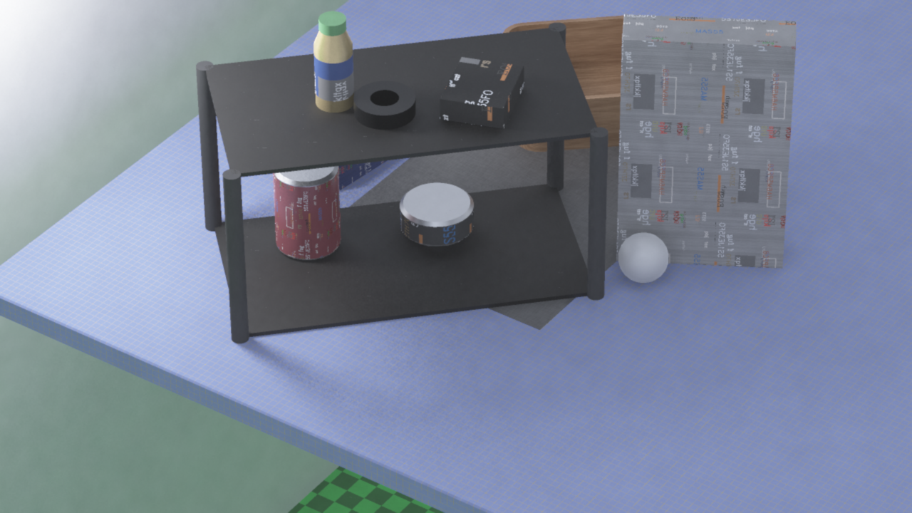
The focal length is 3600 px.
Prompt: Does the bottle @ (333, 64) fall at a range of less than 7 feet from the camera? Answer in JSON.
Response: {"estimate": false}

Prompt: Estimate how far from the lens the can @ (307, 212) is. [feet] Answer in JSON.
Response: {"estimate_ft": 13.3}

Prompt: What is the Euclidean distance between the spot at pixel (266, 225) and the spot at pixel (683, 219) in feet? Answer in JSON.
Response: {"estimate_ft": 1.6}

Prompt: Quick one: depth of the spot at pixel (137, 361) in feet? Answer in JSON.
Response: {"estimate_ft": 13.0}

